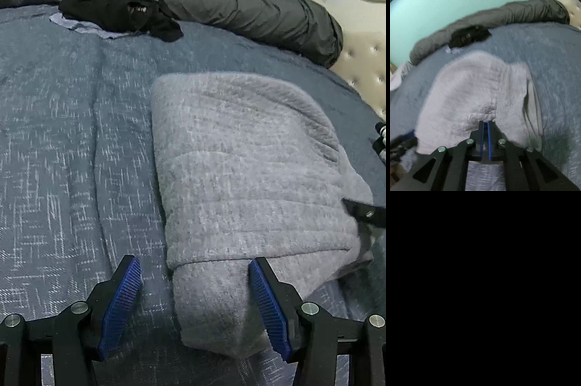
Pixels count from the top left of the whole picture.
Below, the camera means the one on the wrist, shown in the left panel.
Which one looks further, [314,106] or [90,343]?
[314,106]

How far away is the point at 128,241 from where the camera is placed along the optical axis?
176 millimetres

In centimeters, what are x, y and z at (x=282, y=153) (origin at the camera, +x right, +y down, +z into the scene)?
(7.7, -3.4, 19.7)

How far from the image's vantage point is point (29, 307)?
120 mm

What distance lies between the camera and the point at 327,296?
8.25 inches

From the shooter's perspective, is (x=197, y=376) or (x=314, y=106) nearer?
(x=197, y=376)

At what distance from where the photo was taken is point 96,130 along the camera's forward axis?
9.22 inches

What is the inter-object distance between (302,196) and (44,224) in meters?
0.20

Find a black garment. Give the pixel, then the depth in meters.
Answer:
(118, 8), 0.406 meters

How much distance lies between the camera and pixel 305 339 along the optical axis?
0.06 meters

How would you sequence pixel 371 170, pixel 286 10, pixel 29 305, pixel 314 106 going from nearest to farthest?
pixel 29 305 < pixel 314 106 < pixel 371 170 < pixel 286 10

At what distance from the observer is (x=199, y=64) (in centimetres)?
44.6

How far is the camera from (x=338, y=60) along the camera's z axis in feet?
2.73

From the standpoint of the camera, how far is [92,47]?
1.201ft

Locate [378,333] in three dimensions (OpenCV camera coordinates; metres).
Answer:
(0.061, 0.046, 0.052)

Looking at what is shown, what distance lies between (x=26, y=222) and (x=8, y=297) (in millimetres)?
59

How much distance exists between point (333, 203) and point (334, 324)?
0.14 meters

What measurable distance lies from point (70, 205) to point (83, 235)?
0.03 m
